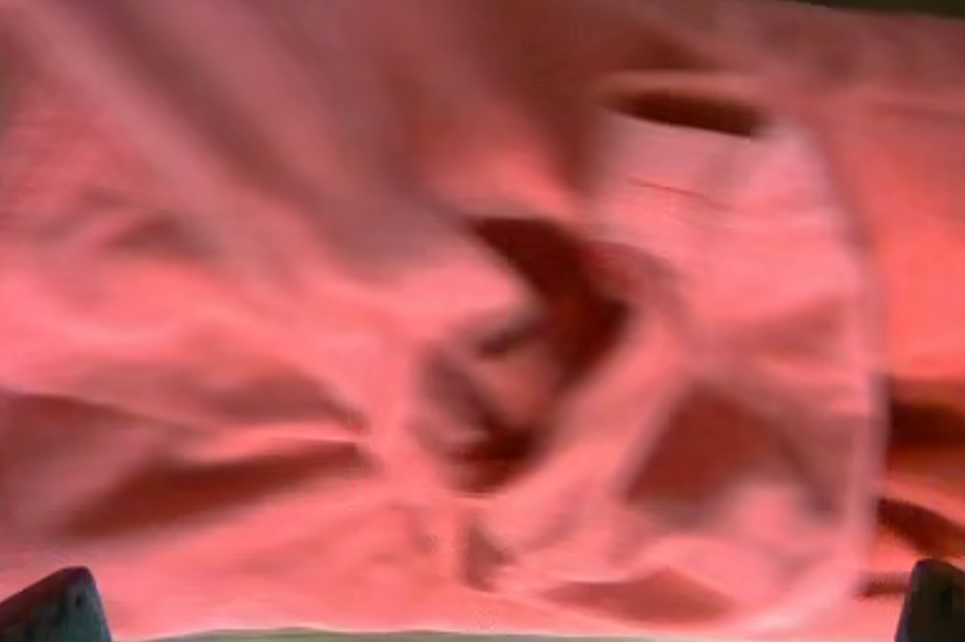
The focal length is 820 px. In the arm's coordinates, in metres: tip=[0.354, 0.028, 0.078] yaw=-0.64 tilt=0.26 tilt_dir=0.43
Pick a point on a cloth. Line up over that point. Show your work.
Cloth: at (516, 296)
Going straight down, the gripper lands at: (461, 417)
Offset right in the image: about 0.009 m
Offset up in the image: about 0.026 m
Image right, in the arm's axes = (cos(yaw), sin(yaw)) = (cos(-0.64), sin(-0.64)) = (0.802, -0.597)
Image up, in the arm's axes = (-sin(yaw), cos(yaw)) = (0.597, 0.802)
Move = offset right * image right + offset up * image up = 0.009 * (0.802, -0.597) + 0.026 * (0.597, 0.802) = (0.023, 0.015) m
Target = tip + move = (0.354, 0.028) + (0.023, 0.015) = (0.377, 0.043) m
Length of the move = sqrt(0.023^2 + 0.015^2) = 0.027 m
Lined up before moving (within 0.02 m)? 0.027 >= 0.02, so no
